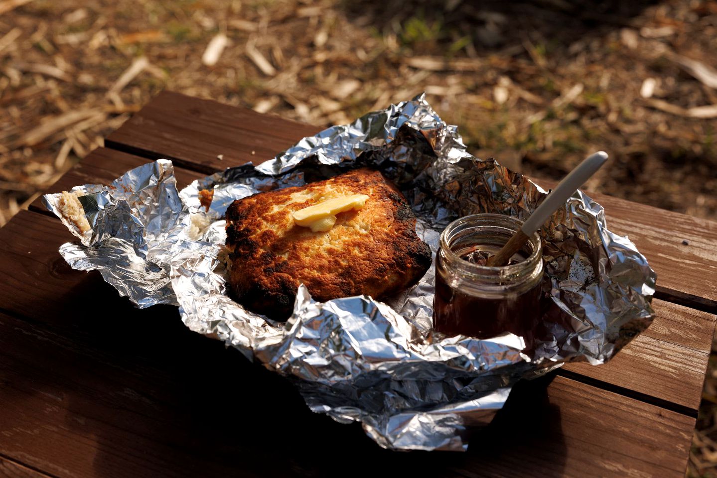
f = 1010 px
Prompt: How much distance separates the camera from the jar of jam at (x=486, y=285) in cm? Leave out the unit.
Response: 59.6

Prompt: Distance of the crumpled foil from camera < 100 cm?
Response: yes

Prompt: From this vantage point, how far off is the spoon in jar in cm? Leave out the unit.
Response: 58.2

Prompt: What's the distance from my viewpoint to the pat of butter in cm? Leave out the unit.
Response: 65.3

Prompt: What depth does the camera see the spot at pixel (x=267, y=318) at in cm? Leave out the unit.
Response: 63.9

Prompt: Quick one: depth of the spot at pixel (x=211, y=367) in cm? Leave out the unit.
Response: 63.1

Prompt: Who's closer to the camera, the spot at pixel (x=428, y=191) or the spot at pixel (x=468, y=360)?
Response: spot at pixel (x=468, y=360)

